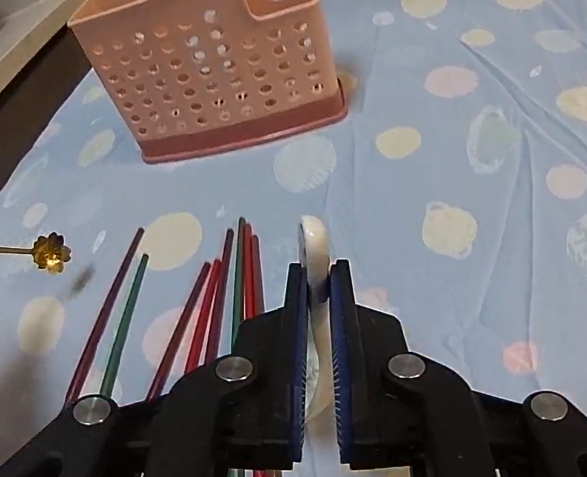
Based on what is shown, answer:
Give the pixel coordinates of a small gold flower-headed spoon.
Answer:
(37, 251)

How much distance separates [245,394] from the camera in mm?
76

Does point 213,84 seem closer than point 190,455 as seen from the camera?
No

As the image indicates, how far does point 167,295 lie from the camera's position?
296mm

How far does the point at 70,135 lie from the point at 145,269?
247mm

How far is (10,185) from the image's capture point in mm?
438

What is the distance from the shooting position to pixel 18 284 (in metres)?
0.34

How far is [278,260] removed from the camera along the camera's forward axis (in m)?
0.29

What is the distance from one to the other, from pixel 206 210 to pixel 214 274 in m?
0.06

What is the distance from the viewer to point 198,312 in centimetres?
28.2

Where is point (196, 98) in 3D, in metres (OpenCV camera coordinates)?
(-0.075, -0.104, 0.333)

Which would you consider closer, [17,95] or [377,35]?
[377,35]

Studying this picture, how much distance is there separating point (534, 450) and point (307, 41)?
305mm

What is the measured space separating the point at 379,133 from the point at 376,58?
0.11 m

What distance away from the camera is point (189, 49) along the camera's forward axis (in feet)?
0.98

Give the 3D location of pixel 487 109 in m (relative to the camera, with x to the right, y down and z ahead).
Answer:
(0.149, -0.095, 0.320)

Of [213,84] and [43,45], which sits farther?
[43,45]

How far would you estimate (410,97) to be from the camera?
1.155 ft
